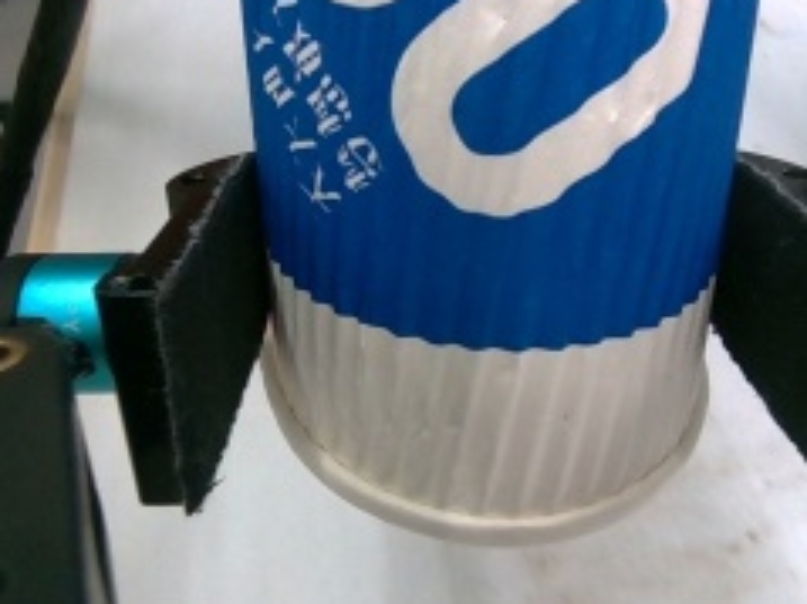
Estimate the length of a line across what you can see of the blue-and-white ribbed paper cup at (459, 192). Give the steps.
Physical size ≈ 5.8 cm
Opposite edges: (265, 192), (727, 192)
Size in pixels = 727 - 265 = 462 px
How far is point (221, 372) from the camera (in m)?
0.091
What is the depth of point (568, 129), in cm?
7.6
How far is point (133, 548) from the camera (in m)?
0.205
